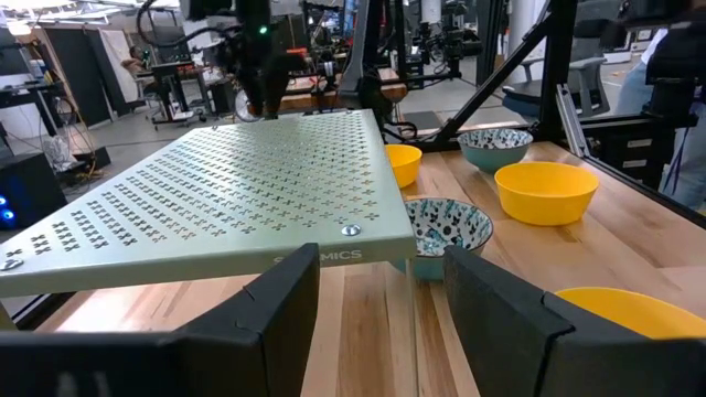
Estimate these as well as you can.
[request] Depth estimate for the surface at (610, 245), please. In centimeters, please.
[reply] 39
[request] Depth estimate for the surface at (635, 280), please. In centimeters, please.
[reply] 33
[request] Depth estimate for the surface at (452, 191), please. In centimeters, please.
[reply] 58
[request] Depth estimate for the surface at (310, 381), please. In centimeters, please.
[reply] 28
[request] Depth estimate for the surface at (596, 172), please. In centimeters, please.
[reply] 57
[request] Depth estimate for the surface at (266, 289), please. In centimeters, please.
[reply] 7
